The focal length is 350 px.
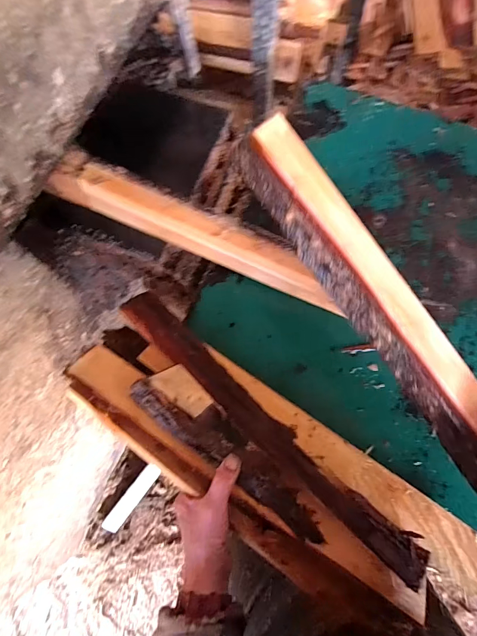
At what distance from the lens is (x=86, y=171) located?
481 millimetres

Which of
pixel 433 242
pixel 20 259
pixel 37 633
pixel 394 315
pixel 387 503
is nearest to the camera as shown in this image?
pixel 394 315

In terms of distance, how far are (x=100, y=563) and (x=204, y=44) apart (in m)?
1.45

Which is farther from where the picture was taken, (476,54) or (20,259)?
(476,54)

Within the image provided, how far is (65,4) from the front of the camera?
398 millimetres

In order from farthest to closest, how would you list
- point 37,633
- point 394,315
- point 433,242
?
point 37,633 → point 433,242 → point 394,315

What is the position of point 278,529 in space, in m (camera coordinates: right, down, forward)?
(0.046, 0.244, 0.409)

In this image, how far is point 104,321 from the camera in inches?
29.62

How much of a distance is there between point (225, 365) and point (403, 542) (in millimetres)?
294

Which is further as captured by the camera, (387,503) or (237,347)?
(237,347)

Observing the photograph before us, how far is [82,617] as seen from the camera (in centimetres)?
109.3

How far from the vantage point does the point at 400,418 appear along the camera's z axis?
0.48 m

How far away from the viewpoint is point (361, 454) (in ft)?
1.48

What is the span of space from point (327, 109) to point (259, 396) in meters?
0.51

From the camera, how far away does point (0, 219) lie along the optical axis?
0.42 metres

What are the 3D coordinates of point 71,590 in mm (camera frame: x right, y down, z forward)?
(-519, 847, 1101)

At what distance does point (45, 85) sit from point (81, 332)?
0.41 meters

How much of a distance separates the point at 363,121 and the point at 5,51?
1.705ft

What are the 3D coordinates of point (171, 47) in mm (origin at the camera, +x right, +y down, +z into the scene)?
(-129, -518, 680)

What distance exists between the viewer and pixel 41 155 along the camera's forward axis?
0.44 m

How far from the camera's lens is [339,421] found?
50.0 centimetres

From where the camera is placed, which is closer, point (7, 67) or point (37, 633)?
point (7, 67)

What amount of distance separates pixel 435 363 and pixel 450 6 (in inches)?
53.30
